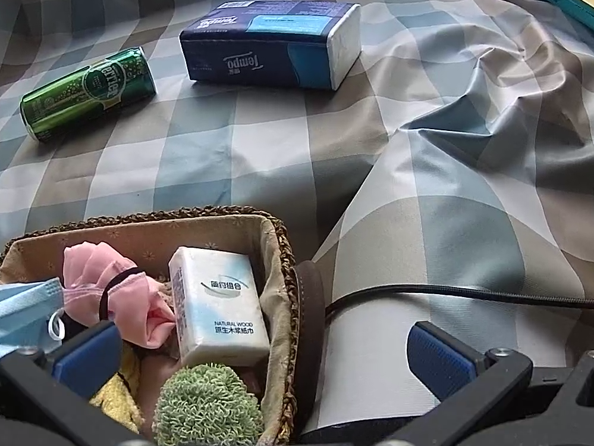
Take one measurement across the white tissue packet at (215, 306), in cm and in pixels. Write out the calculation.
Actual span: about 5.5 cm
Opposite edges: (174, 312), (259, 301)
Span in pixels = sqrt((259 - 174)^2 + (312 - 301)^2) = 86 px
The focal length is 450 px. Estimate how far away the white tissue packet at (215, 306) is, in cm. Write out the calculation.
Depth = focal length * actual span / span in pixels = 450 * 5.5 / 86 = 28.8 cm
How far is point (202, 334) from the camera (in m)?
0.25
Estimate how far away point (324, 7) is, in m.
0.41
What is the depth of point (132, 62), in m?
0.42
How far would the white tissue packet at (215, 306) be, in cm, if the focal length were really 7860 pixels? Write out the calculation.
Depth = focal length * actual span / span in pixels = 7860 * 5.5 / 86 = 502.7 cm
